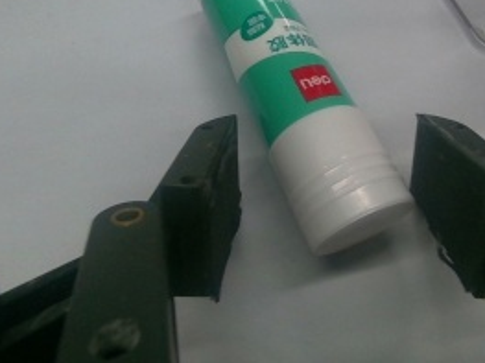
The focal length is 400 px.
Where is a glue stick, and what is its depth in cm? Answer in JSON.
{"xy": [336, 174], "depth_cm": 8.6}
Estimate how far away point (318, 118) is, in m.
0.091
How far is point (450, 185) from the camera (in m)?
0.078
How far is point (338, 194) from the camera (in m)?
0.085
